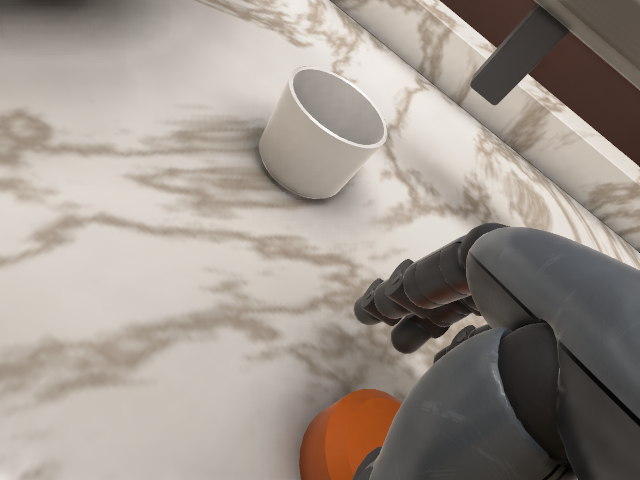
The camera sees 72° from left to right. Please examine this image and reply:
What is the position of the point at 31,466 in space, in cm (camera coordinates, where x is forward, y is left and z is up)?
(14.2, 9.3, -7.3)

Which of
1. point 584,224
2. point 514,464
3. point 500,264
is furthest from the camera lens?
point 584,224

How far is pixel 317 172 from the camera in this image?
0.871ft

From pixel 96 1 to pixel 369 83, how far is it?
0.812 feet

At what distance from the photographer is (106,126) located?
24.0 centimetres

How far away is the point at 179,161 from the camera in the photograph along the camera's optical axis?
25.2cm

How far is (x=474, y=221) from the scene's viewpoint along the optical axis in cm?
38.6

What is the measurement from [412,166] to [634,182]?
30.8cm

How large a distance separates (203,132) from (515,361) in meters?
0.242

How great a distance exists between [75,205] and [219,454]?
0.127m

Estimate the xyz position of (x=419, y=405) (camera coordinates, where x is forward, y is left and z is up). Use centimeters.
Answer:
(8.9, -2.0, -3.3)

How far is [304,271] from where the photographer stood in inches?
9.88

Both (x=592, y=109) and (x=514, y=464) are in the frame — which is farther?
(x=592, y=109)

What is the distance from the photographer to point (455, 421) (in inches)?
3.18

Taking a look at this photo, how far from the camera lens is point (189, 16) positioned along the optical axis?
34.7cm

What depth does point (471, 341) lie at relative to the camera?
0.291 ft

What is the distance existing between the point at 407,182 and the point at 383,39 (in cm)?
24.6

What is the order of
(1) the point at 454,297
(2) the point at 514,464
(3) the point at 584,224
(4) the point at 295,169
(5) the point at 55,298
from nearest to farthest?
(2) the point at 514,464 → (1) the point at 454,297 → (5) the point at 55,298 → (4) the point at 295,169 → (3) the point at 584,224

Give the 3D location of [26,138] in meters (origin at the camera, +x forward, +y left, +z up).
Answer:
(0.211, 0.140, 0.048)

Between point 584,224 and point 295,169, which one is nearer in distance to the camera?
point 295,169

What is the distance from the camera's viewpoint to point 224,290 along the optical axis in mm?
217

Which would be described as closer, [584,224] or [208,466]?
[208,466]

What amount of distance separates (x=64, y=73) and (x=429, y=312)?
234 mm
